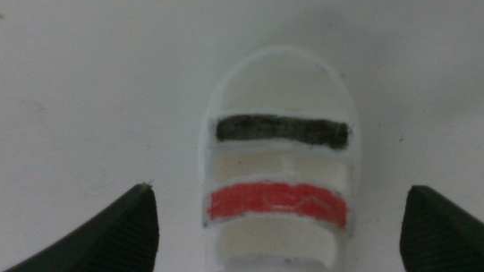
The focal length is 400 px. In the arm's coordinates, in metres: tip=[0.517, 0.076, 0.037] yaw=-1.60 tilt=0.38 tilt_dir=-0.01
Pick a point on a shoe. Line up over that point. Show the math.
Shoe: pixel (278, 165)
Where the gripper would land: (274, 220)
Error right in the image ≈ 0.002 m
Error up in the image ≈ 0.015 m
Image right, in the arm's axes = (cos(yaw), sin(yaw)) = (cos(-1.60), sin(-1.60)) = (-0.029, -1.000)
Image up, in the arm's axes = (-sin(yaw), cos(yaw)) = (1.000, -0.029)
Move = error right · image right + error up · image up = 0.002 · (-0.029, -1.000) + 0.015 · (1.000, -0.029) = (0.015, -0.002) m
Target = tip + move = (0.517, 0.076) + (0.015, -0.002) = (0.532, 0.074) m
Length of the move = √(0.015² + (-0.002)²) = 0.015 m
Lined up before moving (within 0.02 m)? 0.015 < 0.02, so yes
